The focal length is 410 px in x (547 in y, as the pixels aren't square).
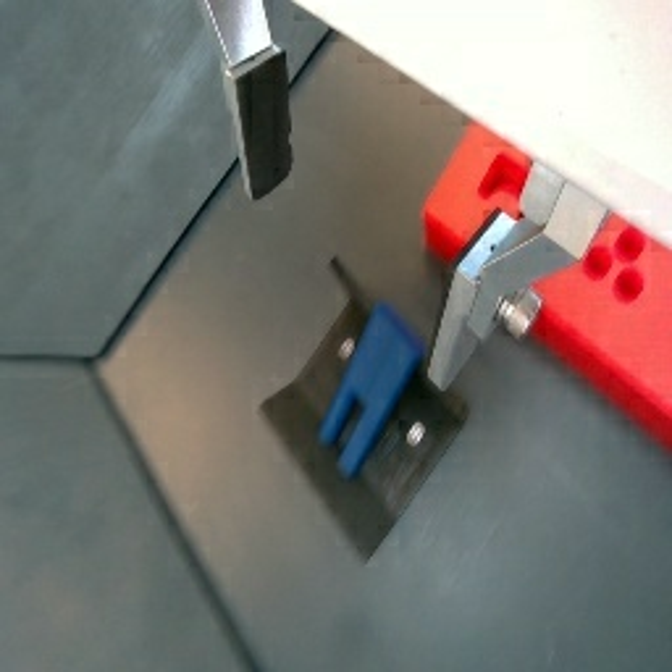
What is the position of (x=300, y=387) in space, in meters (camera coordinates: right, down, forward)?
(-0.023, 0.033, 0.349)

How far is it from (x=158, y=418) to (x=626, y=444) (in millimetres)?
386

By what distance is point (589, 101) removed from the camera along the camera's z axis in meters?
0.06

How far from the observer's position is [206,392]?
382 millimetres

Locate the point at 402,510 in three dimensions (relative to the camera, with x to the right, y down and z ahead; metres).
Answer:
(0.057, 0.100, 0.311)

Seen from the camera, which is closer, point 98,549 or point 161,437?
point 98,549

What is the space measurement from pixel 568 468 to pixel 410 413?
115 millimetres

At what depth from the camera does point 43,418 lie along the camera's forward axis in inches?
14.87

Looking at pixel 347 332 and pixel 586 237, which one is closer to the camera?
pixel 586 237

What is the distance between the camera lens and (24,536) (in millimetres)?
323

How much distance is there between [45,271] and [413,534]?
1.243 feet

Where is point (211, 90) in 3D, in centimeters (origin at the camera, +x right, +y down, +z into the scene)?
(-11.2, -17.6, 38.9)

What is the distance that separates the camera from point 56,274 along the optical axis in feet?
1.28

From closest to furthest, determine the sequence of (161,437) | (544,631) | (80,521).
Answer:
(544,631) < (80,521) < (161,437)

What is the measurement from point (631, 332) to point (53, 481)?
447 mm

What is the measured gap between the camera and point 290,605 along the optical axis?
1.080ft

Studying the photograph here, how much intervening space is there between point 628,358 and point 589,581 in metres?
0.12

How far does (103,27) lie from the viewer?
35.6 cm

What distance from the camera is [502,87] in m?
0.06

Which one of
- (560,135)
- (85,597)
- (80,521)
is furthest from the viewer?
(80,521)

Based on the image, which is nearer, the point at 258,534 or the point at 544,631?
the point at 544,631

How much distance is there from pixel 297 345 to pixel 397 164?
0.496ft

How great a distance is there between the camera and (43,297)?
15.43 inches
